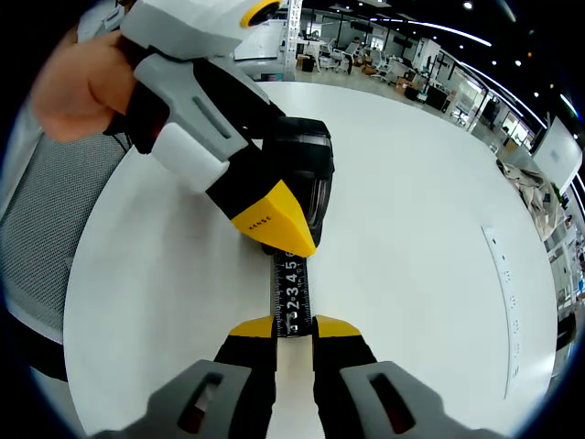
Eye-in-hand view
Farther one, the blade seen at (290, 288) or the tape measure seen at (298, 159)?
The blade
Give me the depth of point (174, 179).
About 19.3 centimeters
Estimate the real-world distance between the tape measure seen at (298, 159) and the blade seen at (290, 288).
About 8.0 centimeters
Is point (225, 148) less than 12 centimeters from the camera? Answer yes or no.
Yes
